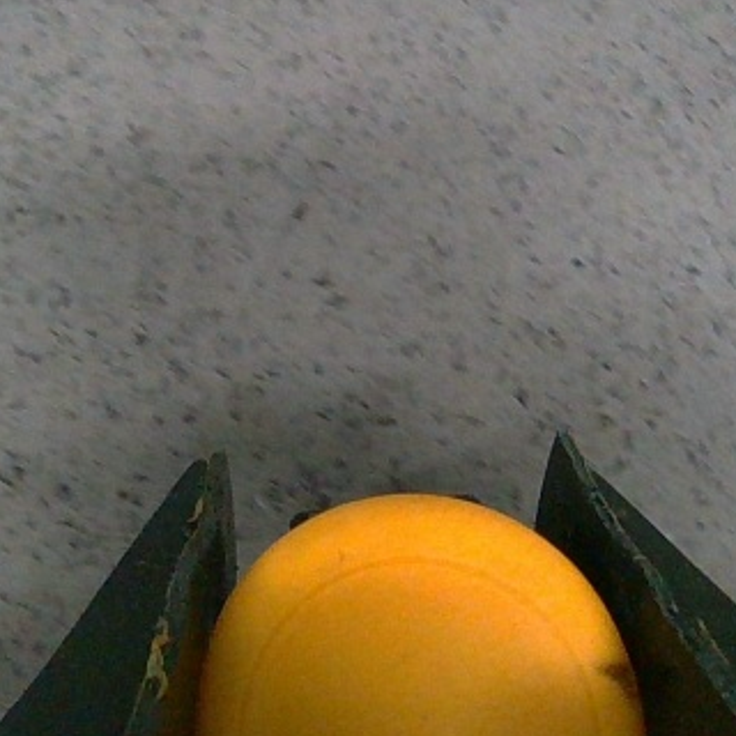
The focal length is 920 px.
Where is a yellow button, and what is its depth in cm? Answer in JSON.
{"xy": [419, 663], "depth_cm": 7.4}
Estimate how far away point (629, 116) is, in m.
0.185
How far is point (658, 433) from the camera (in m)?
0.164
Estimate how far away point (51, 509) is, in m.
0.145
